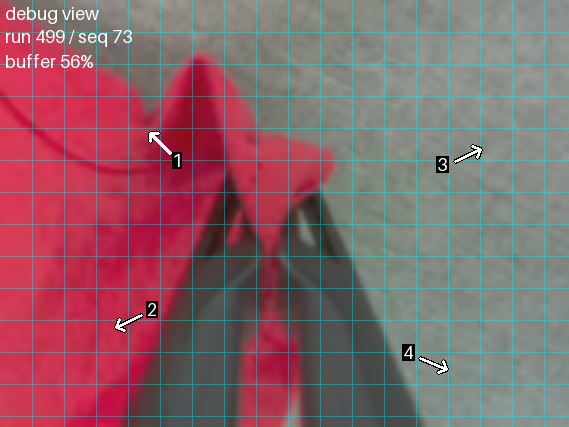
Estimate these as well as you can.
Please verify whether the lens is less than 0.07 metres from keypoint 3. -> No.
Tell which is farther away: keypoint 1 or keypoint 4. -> Keypoint 4.
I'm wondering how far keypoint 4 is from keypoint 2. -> Roughly 0.080 metres.
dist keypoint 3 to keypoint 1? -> Roughly 0.072 metres.
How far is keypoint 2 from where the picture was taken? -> Roughly 0.128 metres.
